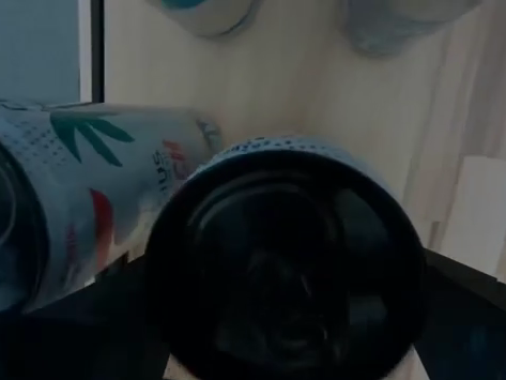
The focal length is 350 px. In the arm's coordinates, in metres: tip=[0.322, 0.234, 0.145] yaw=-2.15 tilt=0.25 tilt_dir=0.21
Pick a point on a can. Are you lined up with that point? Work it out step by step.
Can: pixel (284, 244)
Where the gripper would land: (298, 256)
Offset right in the image: about 0.000 m
Offset up in the image: about 0.014 m
Image right, in the arm's axes = (cos(yaw), sin(yaw)) = (cos(-2.15), sin(-2.15)) = (-0.547, -0.837)
Image up, in the arm's axes = (-sin(yaw), cos(yaw)) = (0.837, -0.547)
Move = offset right * image right + offset up * image up = 0.000 * (-0.547, -0.837) + 0.014 * (0.837, -0.547) = (0.012, -0.008) m
Goal = tip + move = (0.322, 0.234) + (0.012, -0.008) = (0.334, 0.226) m
Distance to move = sqrt(0.012^2 + (-0.008)^2) = 0.014 m
Lined up (within 0.02 m)? 0.014 < 0.02, so yes
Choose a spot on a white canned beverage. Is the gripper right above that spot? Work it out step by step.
White canned beverage: pixel (51, 182)
Where the gripper would land: (298, 256)
Offset right in the image: about -0.048 m
Offset up in the image: about 0.028 m
Image right, in the arm's axes = (cos(yaw), sin(yaw)) = (cos(-2.15), sin(-2.15)) = (-0.547, -0.837)
Image up, in the arm's axes = (-sin(yaw), cos(yaw)) = (0.837, -0.547)
Move = offset right * image right + offset up * image up = -0.048 * (-0.547, -0.837) + 0.028 * (0.837, -0.547) = (0.050, 0.025) m
Goal = tip + move = (0.322, 0.234) + (0.050, 0.025) = (0.372, 0.259) m
Distance to move = sqrt(0.050^2 + 0.025^2) = 0.056 m
Lined up (within 0.02 m)? 0.056 >= 0.02, so no
